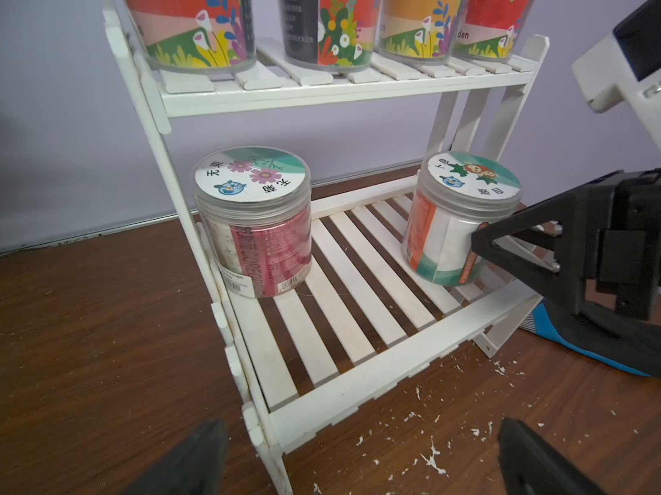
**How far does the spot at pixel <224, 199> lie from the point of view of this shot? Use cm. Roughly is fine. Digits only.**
18

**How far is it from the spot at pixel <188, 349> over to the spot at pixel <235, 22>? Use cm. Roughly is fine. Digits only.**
32

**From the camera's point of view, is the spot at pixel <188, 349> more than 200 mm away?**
Yep

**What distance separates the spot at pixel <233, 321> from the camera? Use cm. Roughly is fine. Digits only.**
20

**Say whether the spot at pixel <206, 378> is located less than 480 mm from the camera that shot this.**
Yep

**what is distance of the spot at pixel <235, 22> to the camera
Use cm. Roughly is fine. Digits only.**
14

